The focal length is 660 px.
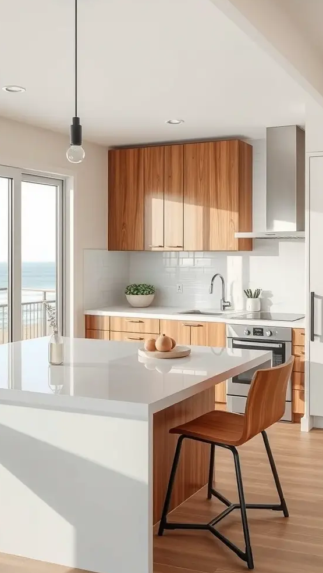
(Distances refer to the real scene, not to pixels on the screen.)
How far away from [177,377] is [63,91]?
2361 mm

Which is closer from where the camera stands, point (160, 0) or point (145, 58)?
point (160, 0)

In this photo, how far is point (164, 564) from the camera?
9.52ft

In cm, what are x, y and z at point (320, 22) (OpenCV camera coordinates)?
(79, -132, 327)

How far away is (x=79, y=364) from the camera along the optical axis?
326 cm

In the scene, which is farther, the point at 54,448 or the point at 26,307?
the point at 26,307

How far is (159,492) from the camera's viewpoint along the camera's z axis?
332cm

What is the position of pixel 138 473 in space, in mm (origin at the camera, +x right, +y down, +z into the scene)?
(-91, 750, 2635)

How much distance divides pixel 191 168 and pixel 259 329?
1.67 metres

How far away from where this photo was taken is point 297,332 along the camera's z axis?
17.4ft

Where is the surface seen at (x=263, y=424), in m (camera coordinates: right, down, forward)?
(0.48, 0.65, 3.10)

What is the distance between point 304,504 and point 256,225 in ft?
10.1

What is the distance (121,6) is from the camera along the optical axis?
2.96 m

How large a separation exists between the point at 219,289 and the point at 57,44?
3419 millimetres

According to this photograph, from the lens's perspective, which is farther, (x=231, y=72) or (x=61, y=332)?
(x=61, y=332)

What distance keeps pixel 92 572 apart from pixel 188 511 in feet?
2.72

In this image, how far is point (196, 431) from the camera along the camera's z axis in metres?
3.10

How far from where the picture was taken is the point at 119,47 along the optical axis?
3536 millimetres

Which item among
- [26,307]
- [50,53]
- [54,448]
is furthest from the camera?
[26,307]

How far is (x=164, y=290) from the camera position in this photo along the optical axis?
22.0 feet

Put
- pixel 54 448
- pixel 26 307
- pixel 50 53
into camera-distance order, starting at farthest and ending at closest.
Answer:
pixel 26 307 → pixel 50 53 → pixel 54 448

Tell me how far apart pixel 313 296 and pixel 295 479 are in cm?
153

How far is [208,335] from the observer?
5695 millimetres
